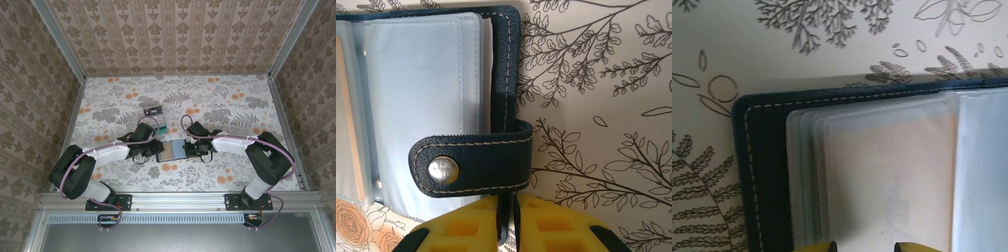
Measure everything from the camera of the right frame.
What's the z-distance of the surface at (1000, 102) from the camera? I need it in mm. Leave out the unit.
134
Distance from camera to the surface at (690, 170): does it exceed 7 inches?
no
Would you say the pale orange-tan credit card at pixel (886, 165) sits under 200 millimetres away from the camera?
yes
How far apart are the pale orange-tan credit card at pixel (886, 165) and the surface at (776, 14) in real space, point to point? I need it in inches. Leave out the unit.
2.3
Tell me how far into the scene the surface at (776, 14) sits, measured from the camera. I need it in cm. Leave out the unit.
9.1
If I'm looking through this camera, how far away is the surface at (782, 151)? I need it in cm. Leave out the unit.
9.6
